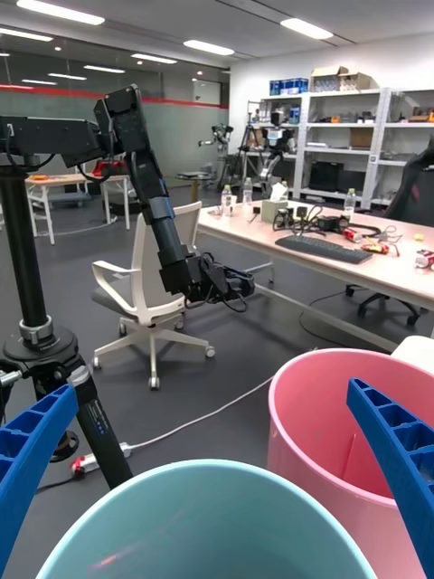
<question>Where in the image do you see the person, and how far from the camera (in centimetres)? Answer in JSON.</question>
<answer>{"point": null, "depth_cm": null}</answer>
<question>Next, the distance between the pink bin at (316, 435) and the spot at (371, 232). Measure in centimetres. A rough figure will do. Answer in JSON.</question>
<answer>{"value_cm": 183}</answer>
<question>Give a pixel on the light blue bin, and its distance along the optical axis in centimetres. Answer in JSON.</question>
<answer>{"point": [199, 515], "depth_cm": 23}</answer>
